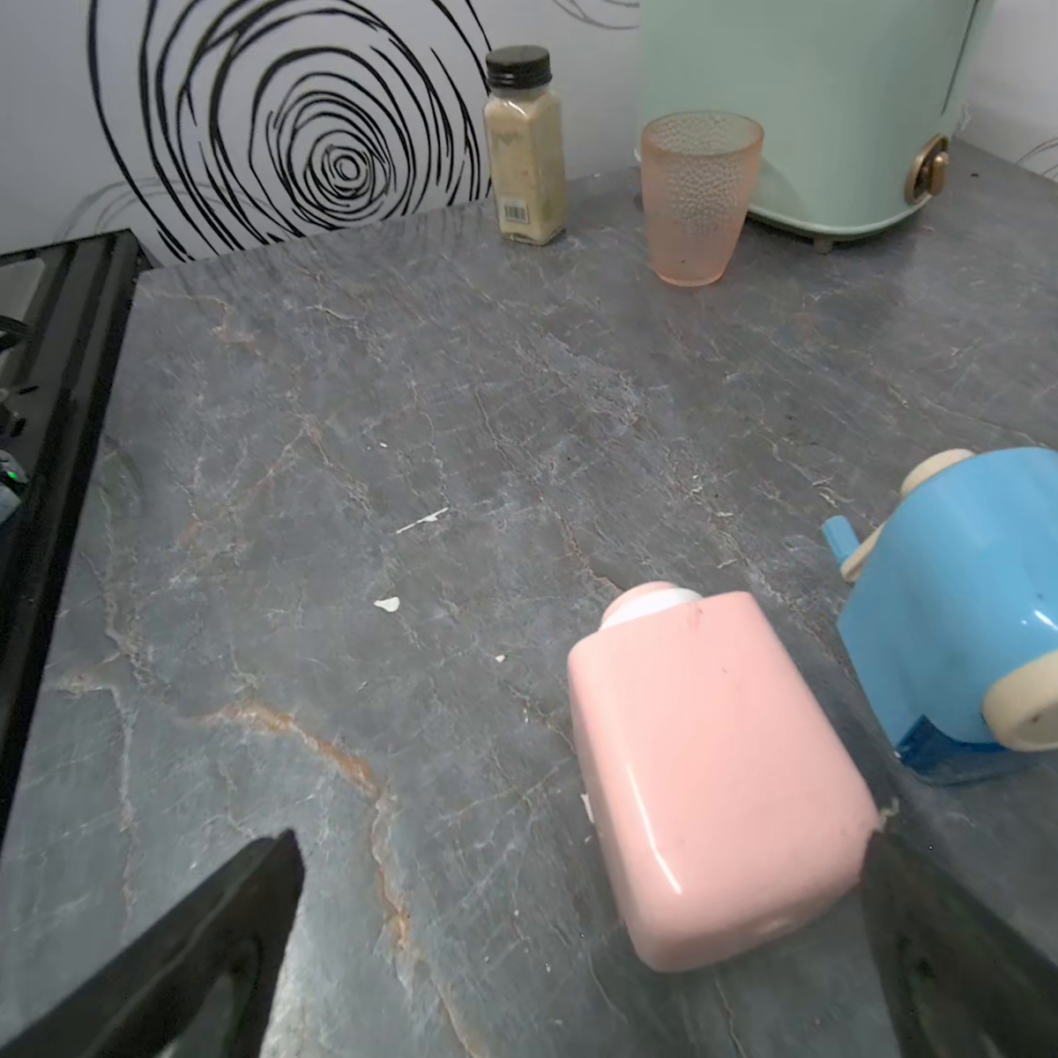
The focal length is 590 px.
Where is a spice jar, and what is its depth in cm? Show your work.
Location: (524, 108)
Edge pixels: (489, 147), (562, 142)
Size in the image = √((562 − 489)² + (147 − 142)²) = 73 px
Real size ≈ 5.0 cm
Depth = focal length × real size / size in the image = 590 × 5.0 / 73 = 40.4 cm
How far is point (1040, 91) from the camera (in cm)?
49.7
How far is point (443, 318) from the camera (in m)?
0.390
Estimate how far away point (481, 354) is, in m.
0.361
